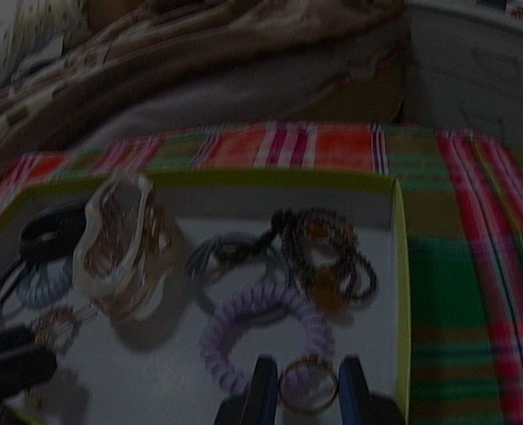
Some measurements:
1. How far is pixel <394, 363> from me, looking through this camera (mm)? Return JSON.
{"estimate_mm": 121}
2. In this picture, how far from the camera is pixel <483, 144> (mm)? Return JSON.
{"estimate_mm": 246}
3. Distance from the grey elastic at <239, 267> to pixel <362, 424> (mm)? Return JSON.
{"estimate_mm": 114}
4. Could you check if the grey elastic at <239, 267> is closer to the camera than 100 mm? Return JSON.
{"estimate": false}
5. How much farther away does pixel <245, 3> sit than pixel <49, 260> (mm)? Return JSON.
{"estimate_mm": 742}
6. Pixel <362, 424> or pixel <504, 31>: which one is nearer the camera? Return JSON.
{"estimate": "pixel <362, 424>"}
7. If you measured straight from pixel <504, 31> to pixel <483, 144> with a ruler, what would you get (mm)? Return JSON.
{"estimate_mm": 479}
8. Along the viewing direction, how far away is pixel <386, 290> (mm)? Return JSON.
{"estimate_mm": 154}
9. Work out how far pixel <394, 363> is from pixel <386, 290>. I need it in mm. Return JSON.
{"estimate_mm": 40}
